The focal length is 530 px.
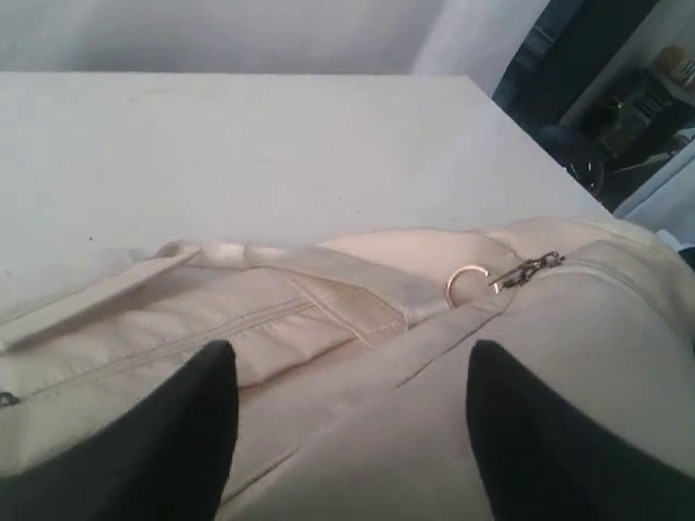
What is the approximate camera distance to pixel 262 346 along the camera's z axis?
0.273m

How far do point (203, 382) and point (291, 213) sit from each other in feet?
1.152

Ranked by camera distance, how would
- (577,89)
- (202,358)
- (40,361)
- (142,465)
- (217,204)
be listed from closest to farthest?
1. (142,465)
2. (202,358)
3. (40,361)
4. (217,204)
5. (577,89)

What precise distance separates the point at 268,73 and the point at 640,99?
217.7cm

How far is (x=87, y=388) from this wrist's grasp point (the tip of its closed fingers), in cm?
16.7

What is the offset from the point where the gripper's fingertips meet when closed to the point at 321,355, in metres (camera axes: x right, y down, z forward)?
(-0.014, 0.031, 0.164)

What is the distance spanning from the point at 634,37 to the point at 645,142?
460 mm

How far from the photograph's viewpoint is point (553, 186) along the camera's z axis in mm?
668

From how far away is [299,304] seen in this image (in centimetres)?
29.8

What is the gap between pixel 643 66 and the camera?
2.283 m

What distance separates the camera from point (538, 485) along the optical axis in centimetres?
8.2

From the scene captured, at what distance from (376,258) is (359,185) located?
0.635 feet

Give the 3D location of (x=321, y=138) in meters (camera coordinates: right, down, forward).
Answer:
(-0.024, -0.100, 0.542)

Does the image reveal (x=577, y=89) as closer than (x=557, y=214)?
No

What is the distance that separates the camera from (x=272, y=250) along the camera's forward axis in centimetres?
36.3

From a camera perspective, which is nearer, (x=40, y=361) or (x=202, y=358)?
(x=202, y=358)

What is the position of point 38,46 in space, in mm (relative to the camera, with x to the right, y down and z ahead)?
(-278, -172, 488)

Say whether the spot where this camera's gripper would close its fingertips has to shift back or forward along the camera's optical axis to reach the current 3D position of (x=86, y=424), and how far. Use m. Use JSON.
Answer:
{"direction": "forward", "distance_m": 0.104}

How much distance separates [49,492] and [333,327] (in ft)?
0.758

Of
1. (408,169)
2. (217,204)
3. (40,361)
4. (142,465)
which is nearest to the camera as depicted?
(142,465)

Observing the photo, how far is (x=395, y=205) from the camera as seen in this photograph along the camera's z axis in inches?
20.00

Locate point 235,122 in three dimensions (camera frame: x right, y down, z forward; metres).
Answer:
(-0.105, -0.109, 0.507)

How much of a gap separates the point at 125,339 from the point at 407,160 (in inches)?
15.22

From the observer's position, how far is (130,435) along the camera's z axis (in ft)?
0.261

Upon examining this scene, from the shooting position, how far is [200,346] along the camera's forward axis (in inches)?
10.39

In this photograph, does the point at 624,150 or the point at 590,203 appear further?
the point at 624,150

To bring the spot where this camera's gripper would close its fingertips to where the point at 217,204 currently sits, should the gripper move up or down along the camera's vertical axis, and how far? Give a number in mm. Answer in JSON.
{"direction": "up", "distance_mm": 57}
